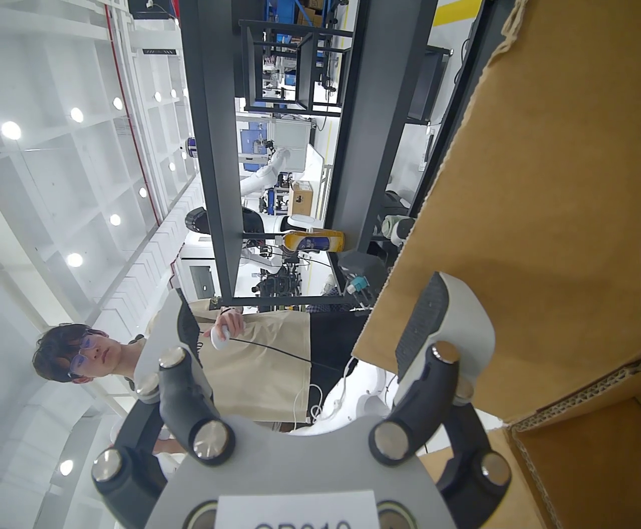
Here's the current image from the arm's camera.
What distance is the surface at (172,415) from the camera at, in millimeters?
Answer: 64 mm
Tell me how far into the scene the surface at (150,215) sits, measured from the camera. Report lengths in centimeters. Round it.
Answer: 502 cm
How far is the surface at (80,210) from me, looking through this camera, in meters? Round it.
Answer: 3.66 m
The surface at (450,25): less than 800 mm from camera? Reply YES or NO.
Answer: NO
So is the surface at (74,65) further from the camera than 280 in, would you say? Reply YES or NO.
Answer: NO
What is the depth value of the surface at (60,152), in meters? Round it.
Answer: 3.24 m
